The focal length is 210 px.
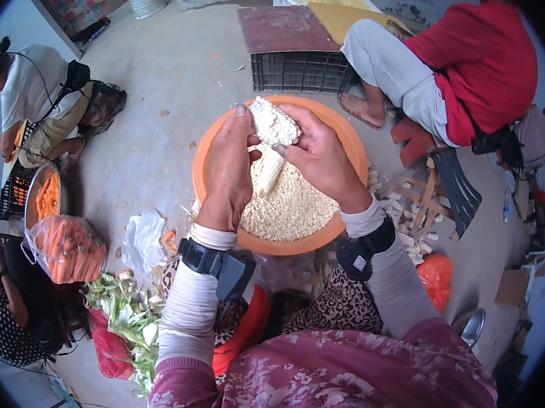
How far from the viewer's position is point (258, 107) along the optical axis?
0.242 meters

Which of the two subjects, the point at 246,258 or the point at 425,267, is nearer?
the point at 246,258

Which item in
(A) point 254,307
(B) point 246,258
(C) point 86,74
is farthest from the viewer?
(C) point 86,74

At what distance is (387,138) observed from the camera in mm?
822

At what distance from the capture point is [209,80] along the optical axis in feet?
2.839

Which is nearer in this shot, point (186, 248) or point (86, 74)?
point (186, 248)

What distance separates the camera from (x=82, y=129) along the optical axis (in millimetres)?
775

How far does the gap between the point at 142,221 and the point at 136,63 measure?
3.334 feet

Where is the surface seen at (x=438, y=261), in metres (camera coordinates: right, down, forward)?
(0.712, 0.251, 0.662)

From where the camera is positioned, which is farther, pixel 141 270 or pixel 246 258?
pixel 141 270

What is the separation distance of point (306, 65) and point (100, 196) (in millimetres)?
1092

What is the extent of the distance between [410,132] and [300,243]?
2.059 feet

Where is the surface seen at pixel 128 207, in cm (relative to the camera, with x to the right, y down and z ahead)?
(-60.9, 2.0, 73.9)

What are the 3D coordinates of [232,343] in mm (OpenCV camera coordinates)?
(-70, 256, 315)

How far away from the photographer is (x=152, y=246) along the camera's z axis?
2.351 feet

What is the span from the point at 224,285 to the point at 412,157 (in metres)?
0.902

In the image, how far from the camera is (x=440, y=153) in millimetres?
495

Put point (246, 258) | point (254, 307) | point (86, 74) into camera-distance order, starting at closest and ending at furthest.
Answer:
point (246, 258) < point (254, 307) < point (86, 74)

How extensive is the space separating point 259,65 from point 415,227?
0.862 metres

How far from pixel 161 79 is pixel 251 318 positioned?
3.796 feet

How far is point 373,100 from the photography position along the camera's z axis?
71.1 centimetres

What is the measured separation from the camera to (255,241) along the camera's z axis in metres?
0.606

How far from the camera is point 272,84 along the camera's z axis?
0.823m
